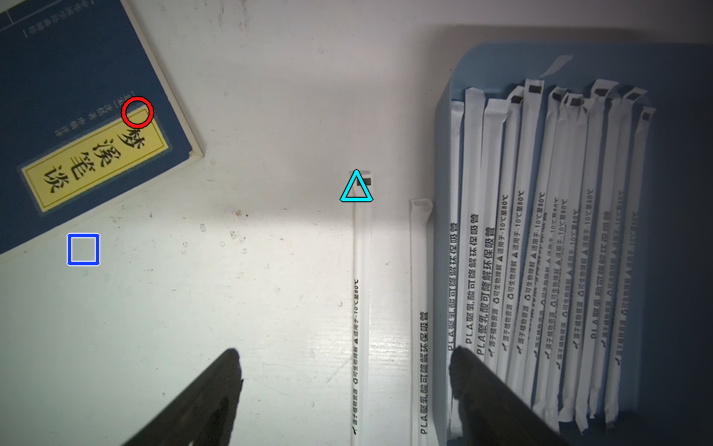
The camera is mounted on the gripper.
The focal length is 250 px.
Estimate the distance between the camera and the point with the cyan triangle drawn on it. 18.4 cm
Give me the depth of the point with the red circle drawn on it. 16.5 cm
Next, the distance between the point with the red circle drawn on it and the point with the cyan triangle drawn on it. 15.3 cm
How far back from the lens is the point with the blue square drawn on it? 17.7 cm
